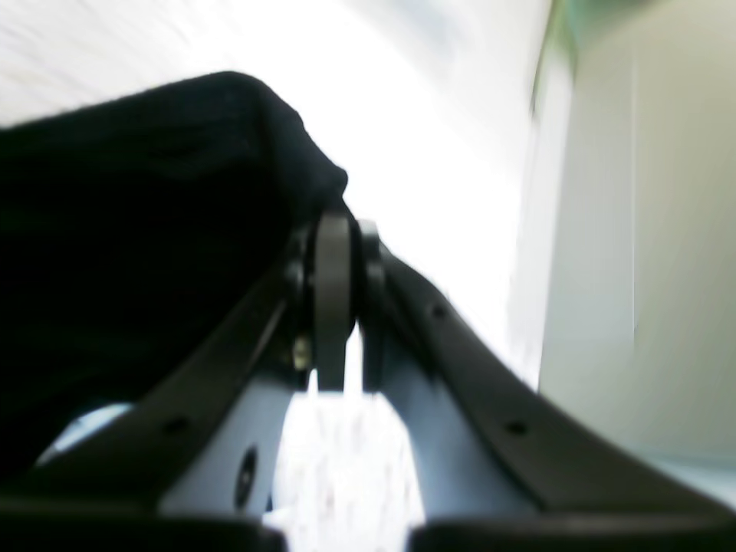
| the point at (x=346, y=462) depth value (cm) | 32 |
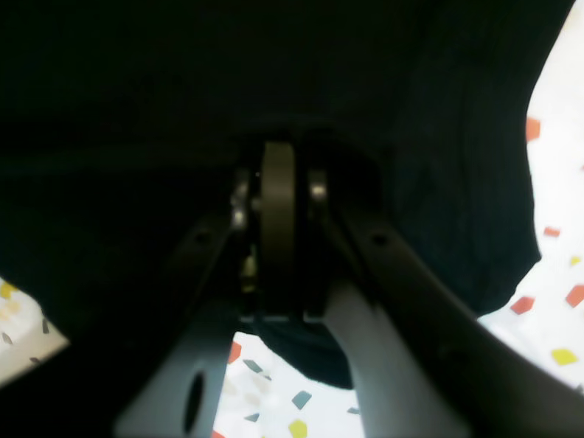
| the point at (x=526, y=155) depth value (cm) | 15 |
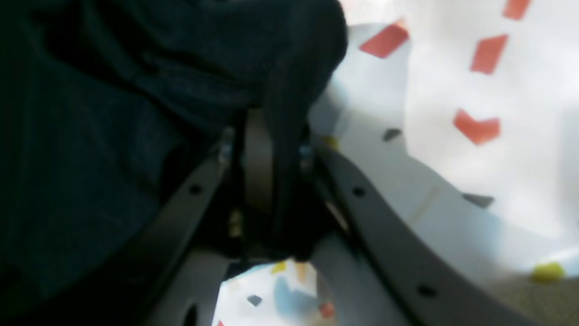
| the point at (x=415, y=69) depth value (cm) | 10 |
